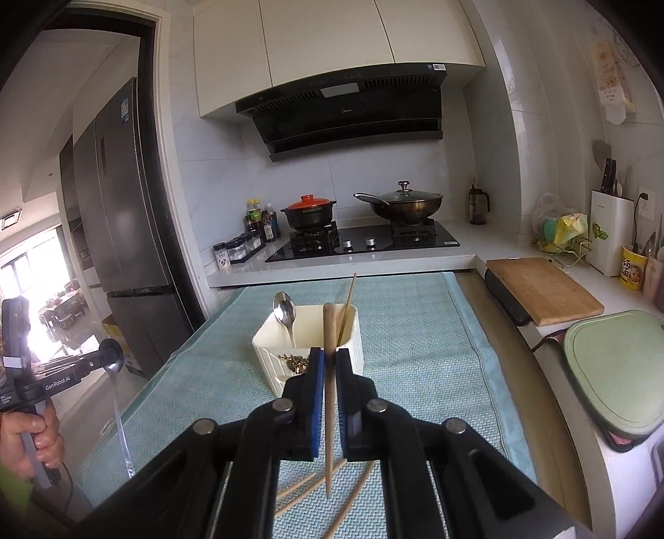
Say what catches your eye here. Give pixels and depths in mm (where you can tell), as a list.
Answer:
- green tray (613, 373)
- wooden chopstick (329, 331)
- wooden cutting board (544, 287): 434 mm

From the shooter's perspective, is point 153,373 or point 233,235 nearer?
point 233,235

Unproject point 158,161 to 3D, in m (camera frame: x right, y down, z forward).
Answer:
(-0.661, -0.487, 0.741)

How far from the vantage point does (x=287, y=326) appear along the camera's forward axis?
47.4 centimetres

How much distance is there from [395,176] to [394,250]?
22.29 inches

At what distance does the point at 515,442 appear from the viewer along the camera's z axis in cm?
24.4

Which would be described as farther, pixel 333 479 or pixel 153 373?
pixel 153 373

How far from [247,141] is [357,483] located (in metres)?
1.596

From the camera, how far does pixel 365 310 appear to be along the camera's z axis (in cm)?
67.6

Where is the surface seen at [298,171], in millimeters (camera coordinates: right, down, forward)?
(-164, -641, 1307)

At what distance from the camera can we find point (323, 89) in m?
0.825

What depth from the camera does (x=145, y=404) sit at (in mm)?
431

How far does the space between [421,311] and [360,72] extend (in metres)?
0.907

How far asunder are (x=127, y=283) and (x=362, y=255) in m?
1.263

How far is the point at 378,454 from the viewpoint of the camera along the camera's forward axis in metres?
0.062

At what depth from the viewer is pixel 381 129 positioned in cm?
104.1

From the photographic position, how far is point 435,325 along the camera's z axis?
55.4 cm

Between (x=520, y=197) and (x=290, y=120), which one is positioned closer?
(x=520, y=197)
